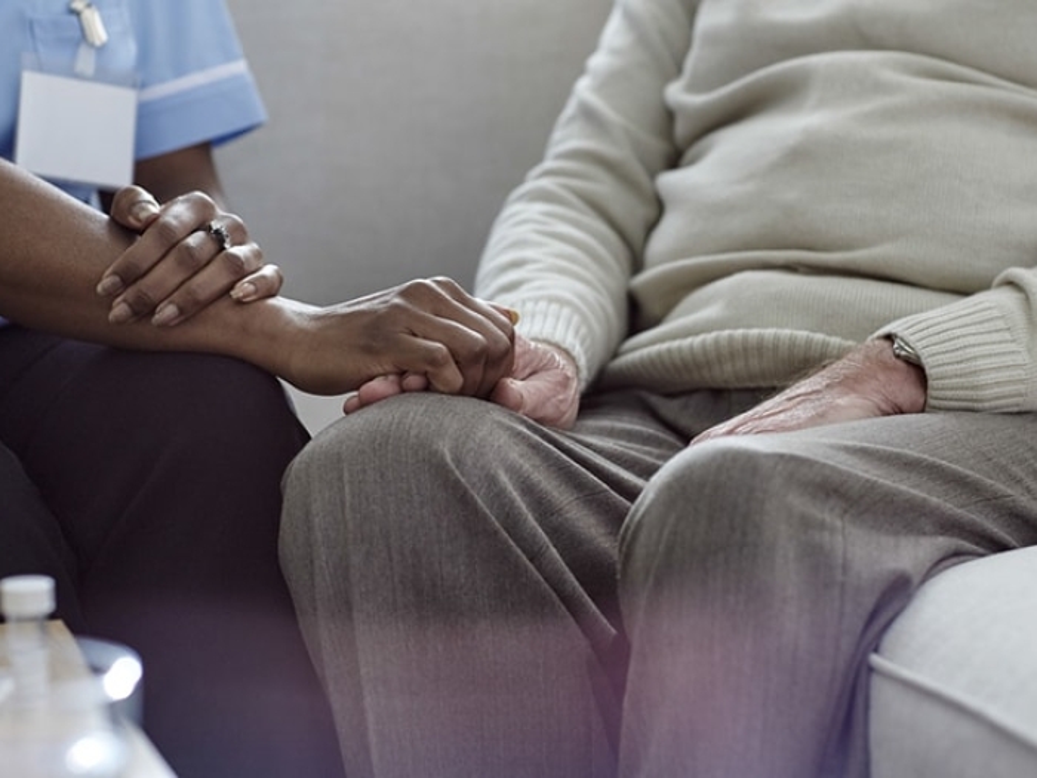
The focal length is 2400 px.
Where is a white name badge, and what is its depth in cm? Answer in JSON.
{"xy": [76, 129], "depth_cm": 157.7}
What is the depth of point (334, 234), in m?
1.881
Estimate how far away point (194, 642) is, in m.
1.337
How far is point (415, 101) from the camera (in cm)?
188.6
